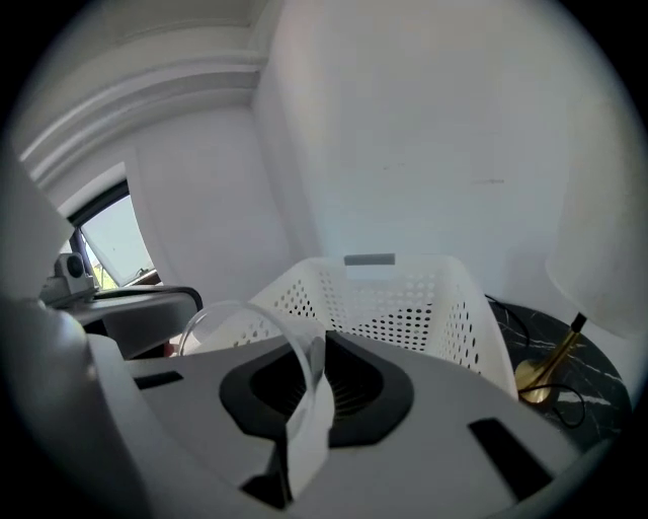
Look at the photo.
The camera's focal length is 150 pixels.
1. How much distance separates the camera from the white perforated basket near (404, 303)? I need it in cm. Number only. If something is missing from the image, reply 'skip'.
22.8
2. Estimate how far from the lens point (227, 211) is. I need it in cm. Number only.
99.9
